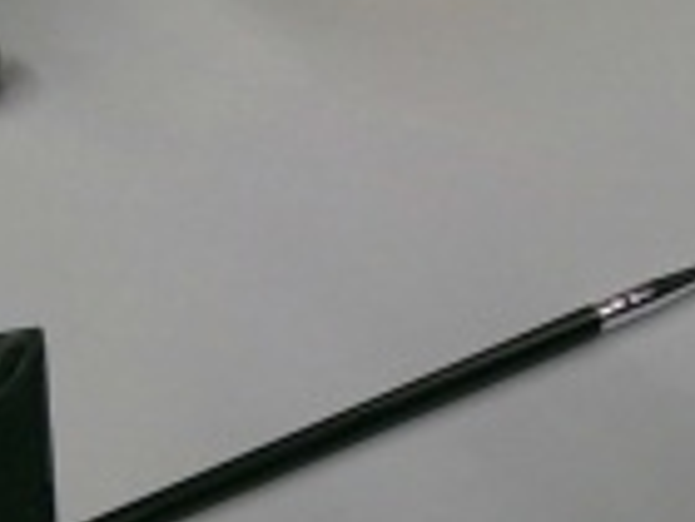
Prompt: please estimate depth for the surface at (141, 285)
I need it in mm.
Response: 227 millimetres.

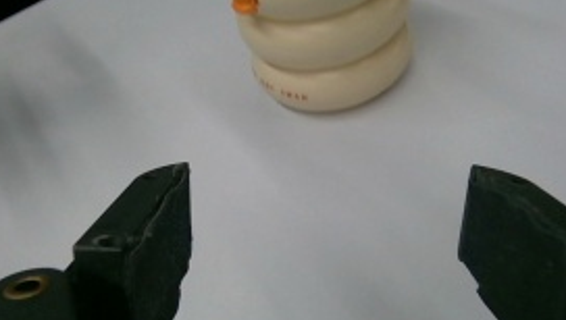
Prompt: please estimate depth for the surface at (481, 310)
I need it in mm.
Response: 183 millimetres.

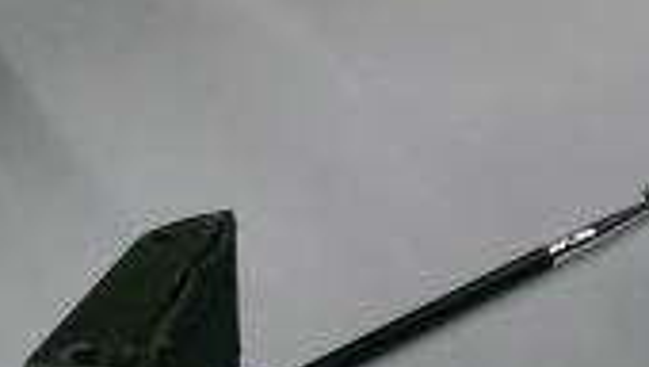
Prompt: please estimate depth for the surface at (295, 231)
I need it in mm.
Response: 227 millimetres.

